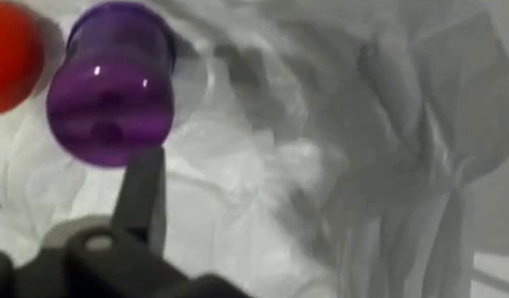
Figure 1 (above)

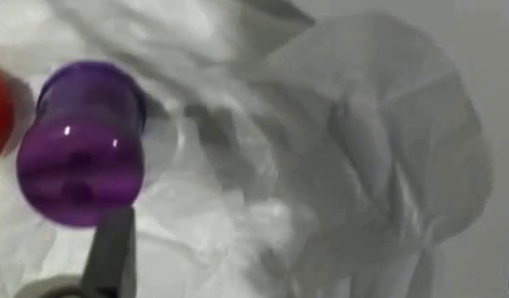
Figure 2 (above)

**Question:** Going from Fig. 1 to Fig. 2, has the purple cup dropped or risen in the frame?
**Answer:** dropped

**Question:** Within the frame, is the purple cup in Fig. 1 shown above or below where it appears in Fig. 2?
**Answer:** above

